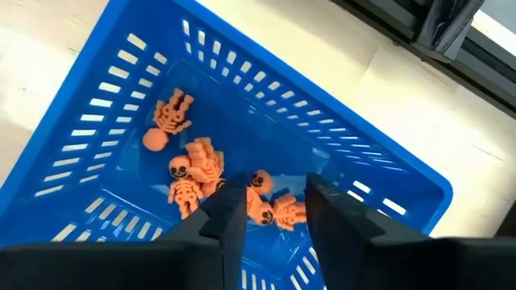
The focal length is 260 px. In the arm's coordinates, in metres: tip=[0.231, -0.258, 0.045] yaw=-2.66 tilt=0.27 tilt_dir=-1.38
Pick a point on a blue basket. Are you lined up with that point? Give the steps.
Blue basket: pixel (89, 181)
Spot straight below the gripper: (267, 166)
Error right in the image ~ -0.093 m
Error up in the image ~ -0.003 m
Image right, in the arm's axes = (cos(yaw), sin(yaw)) = (cos(-2.66), sin(-2.66)) = (-0.886, -0.463)
Image up, in the arm's axes = (-sin(yaw), cos(yaw)) = (0.463, -0.886)
Move = error right * image right + error up * image up = -0.093 * (-0.886, -0.463) + (-0.003) * (0.463, -0.886) = (0.081, 0.046) m
Target = tip + move = (0.231, -0.258) + (0.081, 0.046) = (0.312, -0.212) m
Length of the move = sqrt(0.081**2 + 0.046**2) = 0.093 m
Lined up (within 0.02 m)? 0.093 >= 0.02, so no
